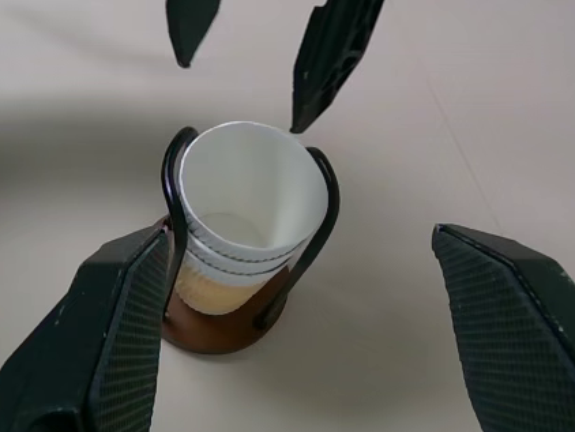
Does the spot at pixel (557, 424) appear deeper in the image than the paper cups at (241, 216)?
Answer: No
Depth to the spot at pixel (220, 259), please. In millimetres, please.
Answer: Roughly 245 mm
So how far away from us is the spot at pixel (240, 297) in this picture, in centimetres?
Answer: Roughly 29.8 cm
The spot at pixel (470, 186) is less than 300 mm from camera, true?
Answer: No
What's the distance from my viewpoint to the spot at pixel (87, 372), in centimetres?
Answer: Roughly 6.1 cm
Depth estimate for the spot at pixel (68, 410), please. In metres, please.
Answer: Roughly 0.057 m
